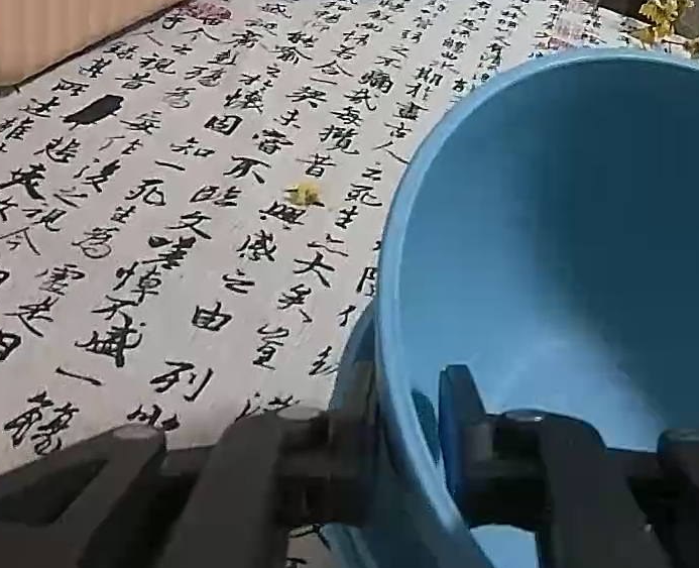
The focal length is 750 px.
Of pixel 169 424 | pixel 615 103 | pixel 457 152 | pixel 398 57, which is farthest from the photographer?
pixel 398 57

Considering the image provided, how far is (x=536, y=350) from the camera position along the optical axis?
8.04 inches

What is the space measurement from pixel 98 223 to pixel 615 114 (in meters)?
0.25

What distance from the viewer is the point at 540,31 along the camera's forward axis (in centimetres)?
65.5

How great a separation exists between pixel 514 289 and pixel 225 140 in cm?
26.1

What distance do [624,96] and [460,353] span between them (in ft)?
0.25

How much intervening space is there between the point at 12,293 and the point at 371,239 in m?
0.17

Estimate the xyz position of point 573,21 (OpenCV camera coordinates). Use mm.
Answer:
(222, -259, 695)

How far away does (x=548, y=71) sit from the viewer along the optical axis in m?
0.17

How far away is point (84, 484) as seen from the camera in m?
0.09

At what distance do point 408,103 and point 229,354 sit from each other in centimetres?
25.5

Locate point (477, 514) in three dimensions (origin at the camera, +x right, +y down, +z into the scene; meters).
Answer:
(0.017, 0.033, 0.102)

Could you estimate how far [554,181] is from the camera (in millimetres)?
187

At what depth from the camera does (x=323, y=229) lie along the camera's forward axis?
37.3 centimetres

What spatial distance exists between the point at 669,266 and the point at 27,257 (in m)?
0.26

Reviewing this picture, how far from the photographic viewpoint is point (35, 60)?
0.40 meters

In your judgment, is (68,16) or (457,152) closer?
(457,152)

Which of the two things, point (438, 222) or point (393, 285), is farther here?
point (438, 222)

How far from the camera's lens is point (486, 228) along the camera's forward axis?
0.599 feet

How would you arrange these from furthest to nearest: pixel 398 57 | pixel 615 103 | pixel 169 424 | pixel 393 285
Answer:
pixel 398 57, pixel 169 424, pixel 615 103, pixel 393 285

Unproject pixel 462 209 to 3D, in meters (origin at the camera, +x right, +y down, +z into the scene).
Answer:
(0.026, -0.017, 0.172)

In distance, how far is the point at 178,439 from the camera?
267 millimetres

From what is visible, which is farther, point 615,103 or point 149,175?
point 149,175
